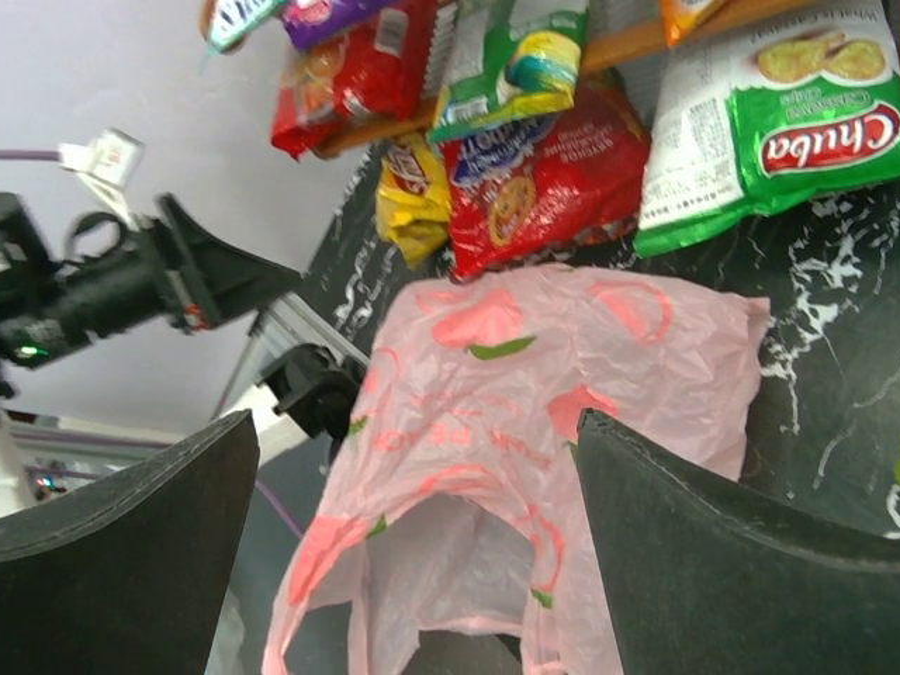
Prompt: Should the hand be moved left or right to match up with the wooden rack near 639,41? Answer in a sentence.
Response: Aligning the TCP with the wooden rack near 639,41 requires a shift to the right.

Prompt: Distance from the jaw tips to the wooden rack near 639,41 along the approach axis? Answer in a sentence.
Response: In the gripper's forward direction, the gap from the tips to the wooden rack near 639,41 measures 33.4 cm.

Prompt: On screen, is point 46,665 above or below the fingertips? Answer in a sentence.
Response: In the image, point 46,665 is below the fingertips.

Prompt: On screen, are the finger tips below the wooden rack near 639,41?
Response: Yes.

